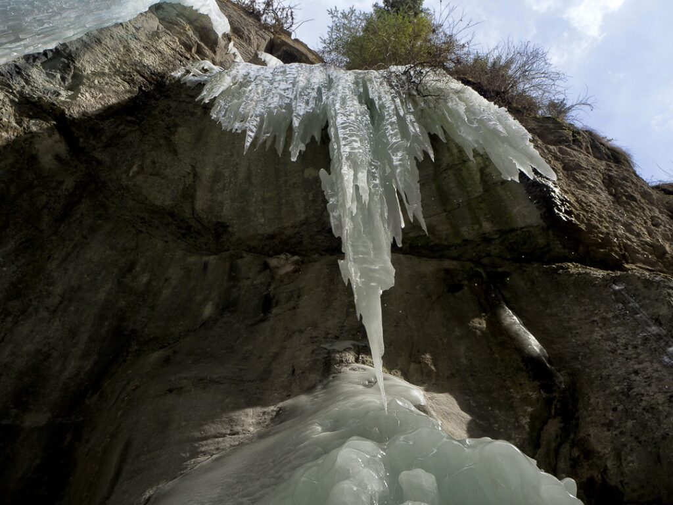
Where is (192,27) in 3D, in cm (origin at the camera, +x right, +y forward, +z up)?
(-160, 573, 250)

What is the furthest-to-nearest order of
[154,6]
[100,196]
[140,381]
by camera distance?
[154,6], [100,196], [140,381]

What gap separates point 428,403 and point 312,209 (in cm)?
196

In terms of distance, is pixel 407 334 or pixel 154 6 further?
pixel 154 6

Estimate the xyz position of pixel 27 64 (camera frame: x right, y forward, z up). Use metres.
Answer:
(-2.35, 3.92, 1.43)

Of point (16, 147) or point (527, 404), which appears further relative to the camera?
point (16, 147)

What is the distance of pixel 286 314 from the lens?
364 cm

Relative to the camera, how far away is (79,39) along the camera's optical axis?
4.32 metres

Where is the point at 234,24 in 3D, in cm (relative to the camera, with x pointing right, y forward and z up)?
(-151, 766, 338)

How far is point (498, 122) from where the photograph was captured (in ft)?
13.2

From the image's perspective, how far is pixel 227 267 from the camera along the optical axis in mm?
4051

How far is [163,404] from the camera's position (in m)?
2.95

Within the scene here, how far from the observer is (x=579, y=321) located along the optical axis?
337 cm

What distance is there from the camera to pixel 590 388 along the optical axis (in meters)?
2.97

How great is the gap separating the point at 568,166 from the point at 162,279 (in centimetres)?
355

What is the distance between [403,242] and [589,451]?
6.16 feet

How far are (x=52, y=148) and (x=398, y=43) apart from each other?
4.99 metres

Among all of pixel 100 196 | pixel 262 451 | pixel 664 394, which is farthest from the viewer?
pixel 100 196

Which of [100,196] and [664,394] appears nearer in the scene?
[664,394]

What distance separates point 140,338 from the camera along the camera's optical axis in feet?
12.2

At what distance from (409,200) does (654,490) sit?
2.10m

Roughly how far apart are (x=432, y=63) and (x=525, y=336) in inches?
104

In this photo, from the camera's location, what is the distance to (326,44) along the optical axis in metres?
9.27
